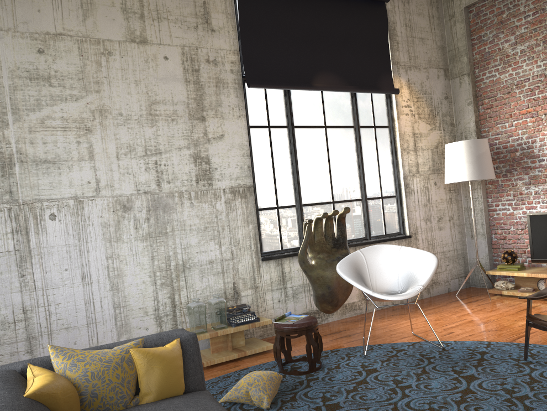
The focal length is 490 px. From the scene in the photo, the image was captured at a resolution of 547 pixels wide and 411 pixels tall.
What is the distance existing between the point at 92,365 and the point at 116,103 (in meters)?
3.42

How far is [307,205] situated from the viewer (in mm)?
6488

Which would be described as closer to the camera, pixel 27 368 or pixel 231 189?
pixel 27 368

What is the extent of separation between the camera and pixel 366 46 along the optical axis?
7023mm

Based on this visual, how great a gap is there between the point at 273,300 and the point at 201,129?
224 centimetres

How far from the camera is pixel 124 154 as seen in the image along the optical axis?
17.2ft

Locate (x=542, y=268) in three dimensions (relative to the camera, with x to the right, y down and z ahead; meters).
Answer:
(3.76, 0.87, 6.80)

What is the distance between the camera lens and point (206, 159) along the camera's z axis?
5.72m

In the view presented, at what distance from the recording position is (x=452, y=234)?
7.70m

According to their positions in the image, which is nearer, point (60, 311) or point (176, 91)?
point (60, 311)

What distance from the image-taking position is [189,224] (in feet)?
18.2

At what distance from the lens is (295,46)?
6427 millimetres

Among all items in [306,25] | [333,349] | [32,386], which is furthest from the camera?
[306,25]

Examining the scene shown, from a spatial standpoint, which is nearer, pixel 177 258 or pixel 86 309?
pixel 86 309

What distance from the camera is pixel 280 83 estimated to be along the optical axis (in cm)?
615

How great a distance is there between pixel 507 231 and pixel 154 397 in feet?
20.8

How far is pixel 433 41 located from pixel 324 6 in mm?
2139

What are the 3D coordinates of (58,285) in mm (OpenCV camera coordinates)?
(-2127, 792, 4834)

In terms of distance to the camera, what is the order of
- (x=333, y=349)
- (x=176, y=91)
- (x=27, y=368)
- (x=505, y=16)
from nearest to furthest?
(x=27, y=368) < (x=333, y=349) < (x=176, y=91) < (x=505, y=16)

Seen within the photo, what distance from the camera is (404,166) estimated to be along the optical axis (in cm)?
728

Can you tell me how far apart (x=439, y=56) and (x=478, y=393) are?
574cm

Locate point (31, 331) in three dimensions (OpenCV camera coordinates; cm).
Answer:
(-232, 121, 469)

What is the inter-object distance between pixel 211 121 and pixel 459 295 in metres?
4.48
